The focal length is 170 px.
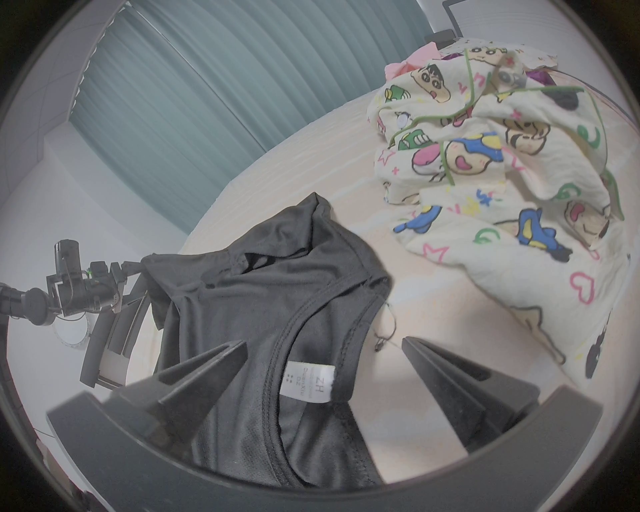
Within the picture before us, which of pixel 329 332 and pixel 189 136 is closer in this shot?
pixel 329 332

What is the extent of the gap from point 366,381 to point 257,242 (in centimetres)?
18.3

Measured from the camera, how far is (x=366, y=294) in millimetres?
112

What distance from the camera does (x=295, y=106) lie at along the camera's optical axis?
1.06 metres

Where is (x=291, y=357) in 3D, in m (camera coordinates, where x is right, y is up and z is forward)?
(-0.019, -0.068, 0.106)

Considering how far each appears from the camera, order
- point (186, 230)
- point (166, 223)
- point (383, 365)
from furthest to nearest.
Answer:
1. point (186, 230)
2. point (166, 223)
3. point (383, 365)

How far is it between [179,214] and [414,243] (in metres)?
2.54

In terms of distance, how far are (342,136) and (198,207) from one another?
2.05m

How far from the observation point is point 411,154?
0.358ft

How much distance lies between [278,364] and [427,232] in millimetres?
133

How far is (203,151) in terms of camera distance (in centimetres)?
125.6

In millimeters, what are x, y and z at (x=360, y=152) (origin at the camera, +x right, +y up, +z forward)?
(68, 171, 256)

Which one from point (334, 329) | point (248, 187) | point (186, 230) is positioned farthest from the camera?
point (186, 230)

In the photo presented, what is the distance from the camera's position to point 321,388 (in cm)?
8.9

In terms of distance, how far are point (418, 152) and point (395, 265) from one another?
85 mm

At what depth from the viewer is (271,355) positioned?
115mm

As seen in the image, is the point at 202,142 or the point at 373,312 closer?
the point at 373,312

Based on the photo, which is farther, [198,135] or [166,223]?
[166,223]

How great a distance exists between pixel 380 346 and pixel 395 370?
0.052ft

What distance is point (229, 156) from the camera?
4.363 feet

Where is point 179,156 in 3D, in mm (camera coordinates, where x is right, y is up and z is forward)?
(-1367, 972, 1251)

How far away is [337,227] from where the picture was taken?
0.495ft

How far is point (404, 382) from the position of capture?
0.240 ft
